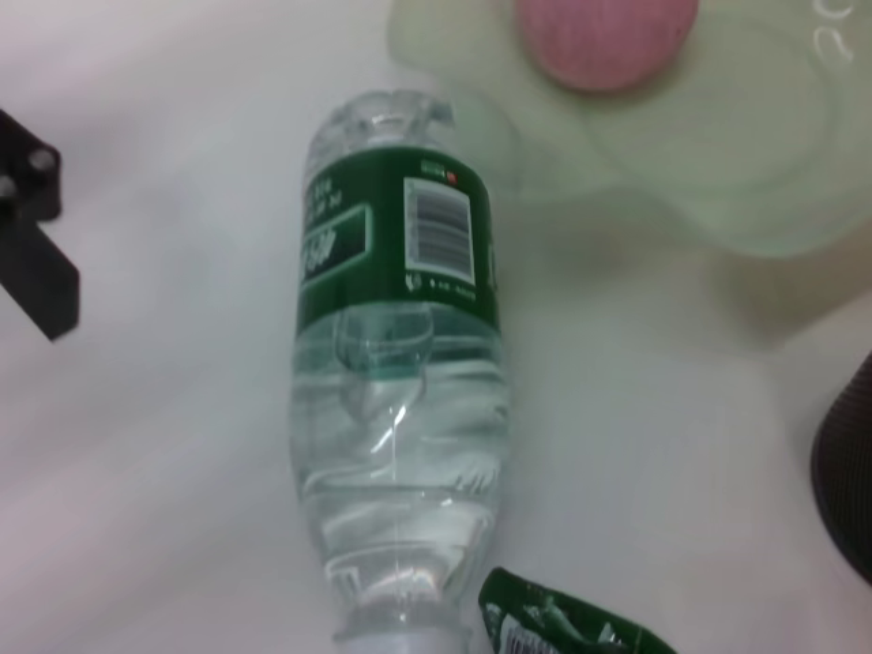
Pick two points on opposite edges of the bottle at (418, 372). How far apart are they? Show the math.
Real span ≈ 5.7 cm
Endpoints: (294, 372), (504, 372)
Span in pixels = 504 − 294 = 210 px
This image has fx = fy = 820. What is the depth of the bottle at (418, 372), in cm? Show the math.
Depth = focal length × real span ÷ span in pixels = 820 × 5.7 ÷ 210 = 22.3 cm
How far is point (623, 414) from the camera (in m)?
0.255
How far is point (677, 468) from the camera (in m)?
0.244
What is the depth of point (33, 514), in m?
0.259
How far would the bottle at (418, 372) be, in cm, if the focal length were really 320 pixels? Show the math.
Depth = focal length × real span ÷ span in pixels = 320 × 5.7 ÷ 210 = 8.7 cm
